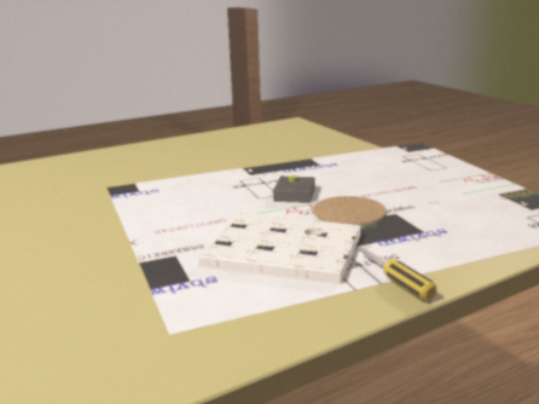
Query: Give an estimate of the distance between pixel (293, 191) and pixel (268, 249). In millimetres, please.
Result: 178 mm
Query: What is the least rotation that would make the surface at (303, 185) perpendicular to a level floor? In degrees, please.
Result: 88°
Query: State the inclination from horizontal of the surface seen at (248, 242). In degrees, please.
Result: 0°
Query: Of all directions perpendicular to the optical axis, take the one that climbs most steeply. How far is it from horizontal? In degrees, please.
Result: 68°
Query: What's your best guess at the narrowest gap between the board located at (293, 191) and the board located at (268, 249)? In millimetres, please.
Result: 82 mm
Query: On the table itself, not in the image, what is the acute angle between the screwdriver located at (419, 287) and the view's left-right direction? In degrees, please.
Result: 62°
